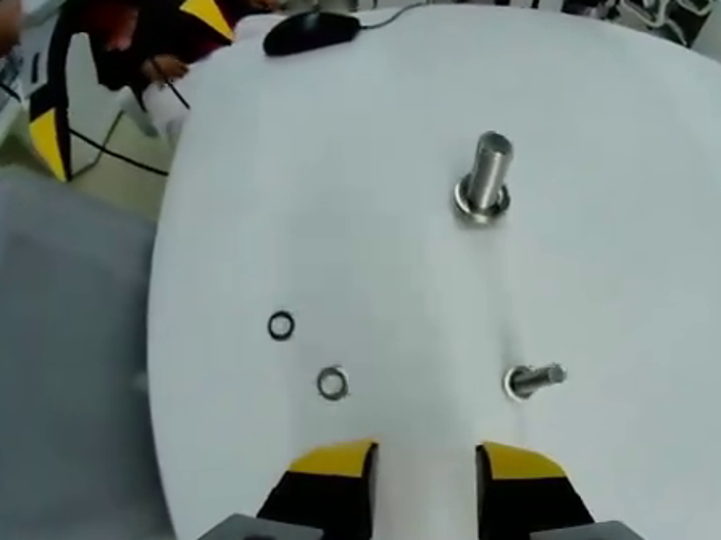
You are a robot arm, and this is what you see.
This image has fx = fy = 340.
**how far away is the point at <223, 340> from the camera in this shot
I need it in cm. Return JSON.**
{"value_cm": 20.8}

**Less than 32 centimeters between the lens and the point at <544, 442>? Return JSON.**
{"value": true}

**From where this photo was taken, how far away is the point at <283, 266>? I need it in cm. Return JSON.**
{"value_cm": 22.1}

